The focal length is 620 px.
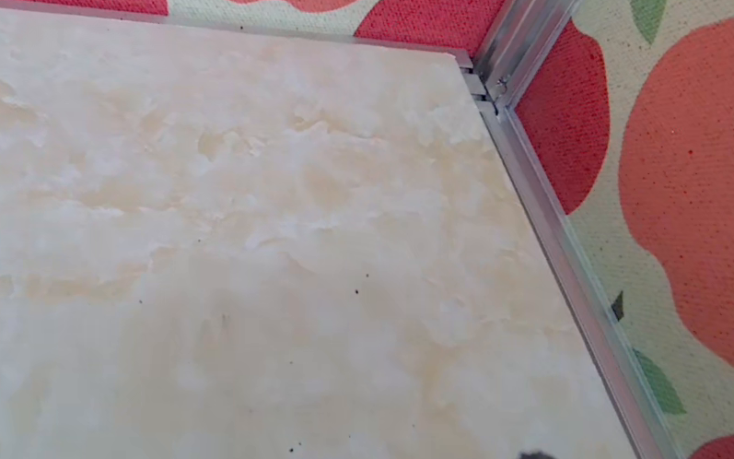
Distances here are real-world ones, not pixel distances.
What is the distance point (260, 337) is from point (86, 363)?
81 millimetres

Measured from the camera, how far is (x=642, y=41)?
0.432m

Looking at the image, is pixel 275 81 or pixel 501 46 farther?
pixel 501 46

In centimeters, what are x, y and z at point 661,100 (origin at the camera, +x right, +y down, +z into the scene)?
(16.7, -7.6, 41.8)

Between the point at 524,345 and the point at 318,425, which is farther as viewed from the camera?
the point at 524,345

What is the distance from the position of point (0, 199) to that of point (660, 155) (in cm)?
37.9

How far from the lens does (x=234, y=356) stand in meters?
0.288

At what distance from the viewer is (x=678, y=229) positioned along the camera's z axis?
1.348 feet

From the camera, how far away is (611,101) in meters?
0.454

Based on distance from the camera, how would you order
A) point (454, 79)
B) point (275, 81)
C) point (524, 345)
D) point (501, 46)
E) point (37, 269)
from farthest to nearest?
point (501, 46) > point (454, 79) > point (275, 81) > point (524, 345) > point (37, 269)

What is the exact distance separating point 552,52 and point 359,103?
172 millimetres

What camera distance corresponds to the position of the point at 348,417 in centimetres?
29.3

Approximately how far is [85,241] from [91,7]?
21.8 cm

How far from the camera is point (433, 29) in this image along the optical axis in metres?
0.512

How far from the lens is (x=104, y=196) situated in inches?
12.14

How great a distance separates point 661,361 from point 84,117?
1.179 feet

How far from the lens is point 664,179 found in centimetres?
41.8

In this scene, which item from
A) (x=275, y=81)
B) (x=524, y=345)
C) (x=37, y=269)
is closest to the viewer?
(x=37, y=269)

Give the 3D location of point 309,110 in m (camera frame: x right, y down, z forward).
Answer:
(-0.039, -0.073, 0.401)

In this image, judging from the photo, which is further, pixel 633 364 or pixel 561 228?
pixel 561 228

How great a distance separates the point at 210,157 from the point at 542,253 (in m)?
0.197

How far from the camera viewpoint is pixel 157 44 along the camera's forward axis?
0.388 meters

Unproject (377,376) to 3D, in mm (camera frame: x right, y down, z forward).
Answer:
(1, 62, 310)
